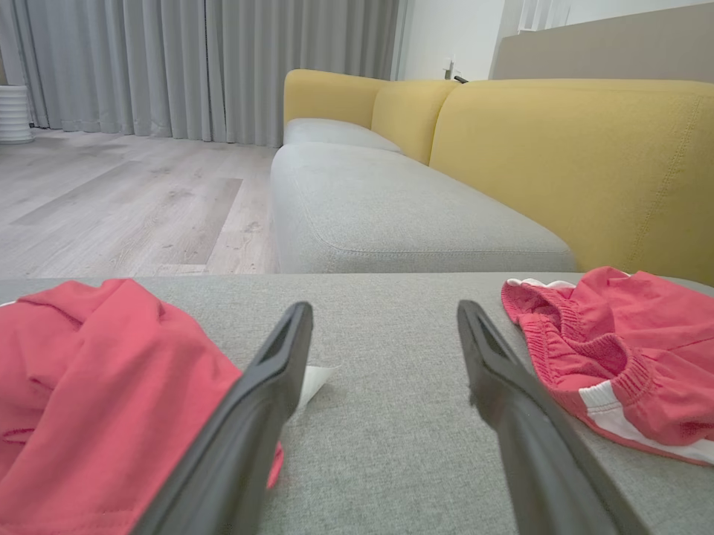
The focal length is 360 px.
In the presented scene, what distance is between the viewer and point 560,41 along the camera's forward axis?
1.276 meters

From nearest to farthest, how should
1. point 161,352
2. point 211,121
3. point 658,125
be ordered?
point 161,352 < point 658,125 < point 211,121

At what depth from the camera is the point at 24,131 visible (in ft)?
8.179

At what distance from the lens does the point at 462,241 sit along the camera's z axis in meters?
0.649

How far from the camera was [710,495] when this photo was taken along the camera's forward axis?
17.9 centimetres

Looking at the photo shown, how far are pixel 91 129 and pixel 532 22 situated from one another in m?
3.374

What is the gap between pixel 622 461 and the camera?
0.642 ft

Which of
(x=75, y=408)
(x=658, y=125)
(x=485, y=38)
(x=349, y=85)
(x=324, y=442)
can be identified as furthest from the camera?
(x=349, y=85)

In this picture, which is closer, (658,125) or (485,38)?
(658,125)

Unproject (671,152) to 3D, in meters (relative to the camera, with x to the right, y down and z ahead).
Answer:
(0.552, -0.204, 0.594)

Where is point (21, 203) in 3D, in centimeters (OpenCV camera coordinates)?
(-134.8, -25.6, 151.4)

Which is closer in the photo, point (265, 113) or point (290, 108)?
point (290, 108)

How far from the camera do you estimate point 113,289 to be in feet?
0.715

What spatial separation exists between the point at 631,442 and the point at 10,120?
3.407 m

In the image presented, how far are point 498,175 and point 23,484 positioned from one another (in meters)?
1.160

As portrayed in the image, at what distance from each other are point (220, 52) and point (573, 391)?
3646 mm

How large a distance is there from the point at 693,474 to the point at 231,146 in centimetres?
346.8

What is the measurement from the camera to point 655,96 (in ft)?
2.093

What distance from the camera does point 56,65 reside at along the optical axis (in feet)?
9.522

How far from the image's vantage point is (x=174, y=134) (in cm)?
327.8

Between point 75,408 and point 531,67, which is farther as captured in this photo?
point 531,67

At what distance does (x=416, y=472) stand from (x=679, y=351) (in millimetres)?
237

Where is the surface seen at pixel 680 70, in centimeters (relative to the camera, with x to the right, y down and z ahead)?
(81.2, -49.9, 84.5)
